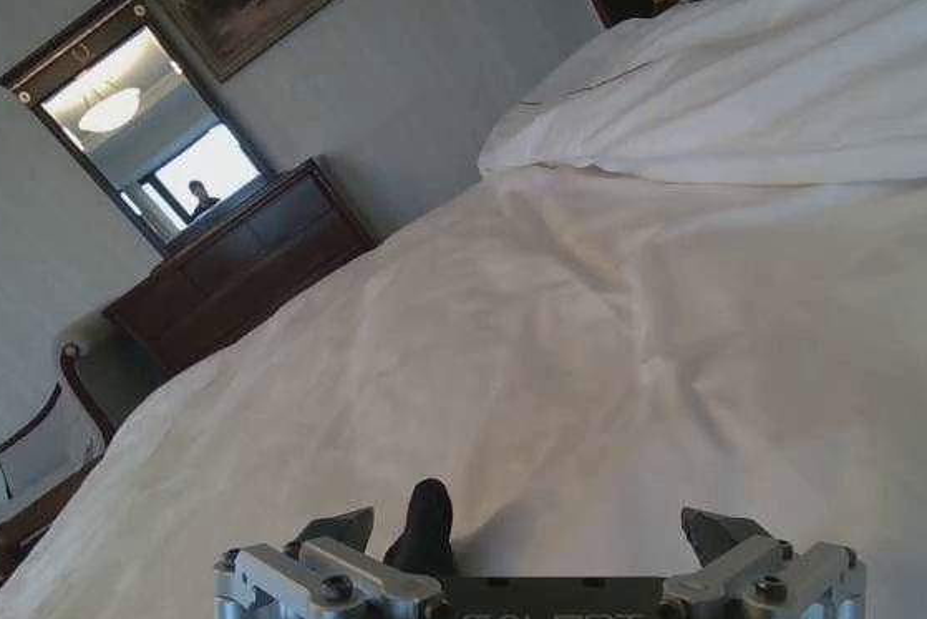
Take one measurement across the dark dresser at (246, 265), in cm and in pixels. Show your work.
Real size ≈ 113.4 cm
Edges: (136, 340), (342, 200)
Apparent size = √((342 - 136)² + (340 - 200)²) = 249 px
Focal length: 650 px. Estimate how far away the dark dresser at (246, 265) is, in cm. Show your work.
Distance from the camera = focal length × real size / apparent size = 650 × 113.4 / 249 = 296.0 cm
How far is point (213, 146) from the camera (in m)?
3.134
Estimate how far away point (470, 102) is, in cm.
328.6
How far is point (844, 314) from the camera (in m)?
0.328
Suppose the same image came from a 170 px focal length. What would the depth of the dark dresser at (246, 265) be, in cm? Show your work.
Distance from the camera = focal length × real size / apparent size = 170 × 113.4 / 249 = 77.4 cm
